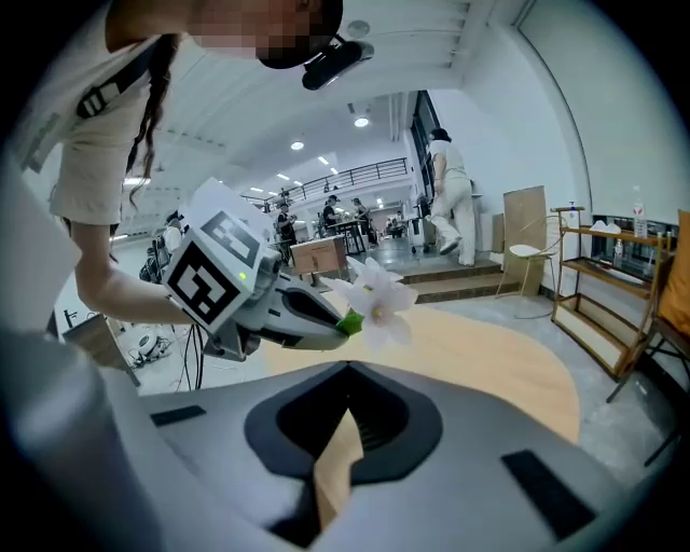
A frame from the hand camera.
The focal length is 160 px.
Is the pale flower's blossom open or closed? Open
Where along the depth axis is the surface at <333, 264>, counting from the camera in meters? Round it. 1.9 metres
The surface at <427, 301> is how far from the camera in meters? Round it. 1.5 metres
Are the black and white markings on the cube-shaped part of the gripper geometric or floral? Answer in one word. Geometric
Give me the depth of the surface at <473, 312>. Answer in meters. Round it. 1.1 metres
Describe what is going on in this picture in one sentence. A person leans in beside a gripper that is next to a pale flower with a green leaf above a light wooden table, in a large white room with other people in the background.
